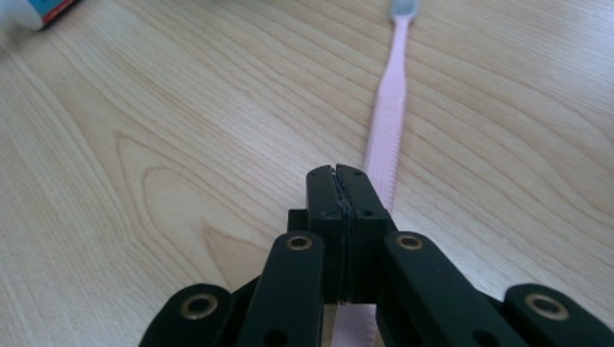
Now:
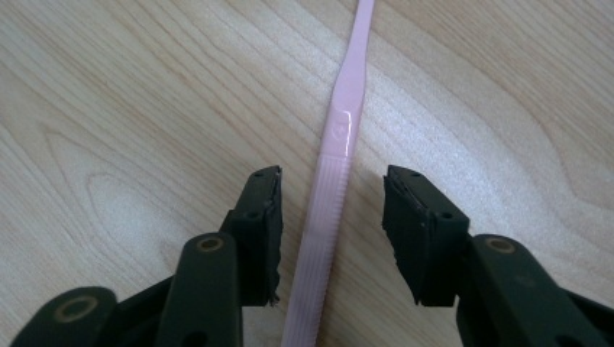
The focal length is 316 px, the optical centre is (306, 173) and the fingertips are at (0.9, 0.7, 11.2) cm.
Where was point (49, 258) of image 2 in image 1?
[84, 249]
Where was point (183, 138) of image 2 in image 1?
[242, 136]
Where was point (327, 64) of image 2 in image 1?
[371, 79]
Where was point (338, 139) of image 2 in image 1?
[387, 120]
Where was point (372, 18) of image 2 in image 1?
[405, 48]
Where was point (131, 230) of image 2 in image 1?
[177, 218]
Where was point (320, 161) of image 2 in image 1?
[372, 138]
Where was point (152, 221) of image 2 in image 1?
[201, 208]
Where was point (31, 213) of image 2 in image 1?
[81, 205]
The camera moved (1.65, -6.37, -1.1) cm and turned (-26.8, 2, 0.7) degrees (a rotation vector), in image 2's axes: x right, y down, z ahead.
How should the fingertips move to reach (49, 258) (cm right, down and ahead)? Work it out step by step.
Same point in image 1: (84, 249)
Lens distortion: small
Corrected for the turn = (84, 249) rotated by (26.8, -2, -0.7) degrees = (68, 101)
Parallax in y = 101 - 258 = -157 px
Pixels from centre = 101 - 173 = -72 px
Depth = (focal length * move down - pixels from centre * move ahead) / parallax = (316 * (-6.37) - (-72) * (-1.1)) / (-157) = (-2012.92 - 79.2) / (-157) = -2092.12 / (-157) = 13.3 cm
Right of the camera = (x - centre x) * depth / focal length = (49 - 306) * 13.3 / 316 = -10.8 cm
Down from the camera = (y - centre y) * depth / focal length = (258 - 173) * 13.3 / 316 = 3.6 cm
From the fingertips = (right, down, depth) - fingertips = (-10.8, 3.6, 13.3) - (0.9, 0.7, 11.2) = (-11.7, 2.9, 2.1) cm
Is that point where the fingertips would close? no
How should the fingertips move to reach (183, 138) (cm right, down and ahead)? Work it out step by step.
Same point in image 1: (242, 136)
Lens distortion: small
Corrected for the turn = (242, 136) rotated by (26.8, -2, -0.7) degrees = (215, -36)
Parallax in y = -36 - 138 = -174 px
Pixels from centre = -36 - 173 = -209 px
Depth = (focal length * move down - pixels from centre * move ahead) / parallax = (316 * (-6.37) - (-209) * (-1.1)) / (-174) = (-2012.92 - 229.9) / (-174) = -2242.82 / (-174) = 12.9 cm
Right of the camera = (x - centre x) * depth / focal length = (183 - 306) * 12.9 / 316 = -5.0 cm
Down from the camera = (y - centre y) * depth / focal length = (138 - 173) * 12.9 / 316 = -1.4 cm
From the fingertips = (right, down, depth) - fingertips = (-5.0, -1.4, 12.9) - (0.9, 0.7, 11.2) = (-5.9, -2.1, 1.7) cm
Is that point where the fingertips would close? no
